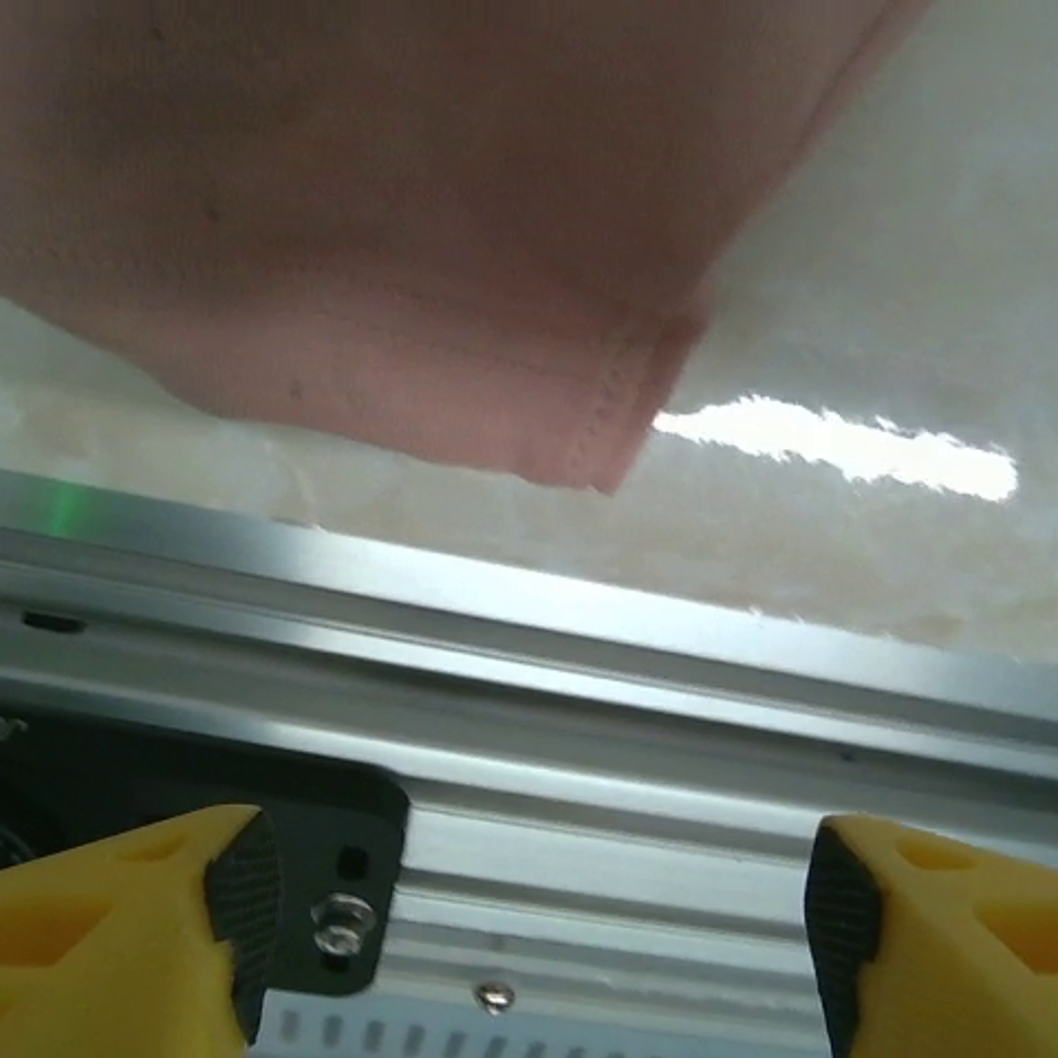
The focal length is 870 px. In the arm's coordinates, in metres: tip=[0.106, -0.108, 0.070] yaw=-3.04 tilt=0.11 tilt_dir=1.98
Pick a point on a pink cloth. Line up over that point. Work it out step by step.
Pink cloth: pixel (424, 230)
Spot straight below the gripper: (530, 547)
Error right in the image: about -0.014 m
Error up in the image: about 0.052 m
Image right, in the arm's axes = (cos(yaw), sin(yaw)) = (cos(-3.04), sin(-3.04)) = (-0.995, -0.101)
Image up, in the arm's axes = (-sin(yaw), cos(yaw)) = (0.101, -0.995)
Move = error right * image right + error up * image up = -0.014 * (-0.995, -0.101) + 0.052 * (0.101, -0.995) = (0.019, -0.050) m
Goal = tip + move = (0.106, -0.108) + (0.019, -0.050) = (0.125, -0.158) m
Distance to move = sqrt(0.019^2 + (-0.050)^2) = 0.053 m
Lined up to begin with (within 0.02 m)? 0.053 >= 0.02, so no
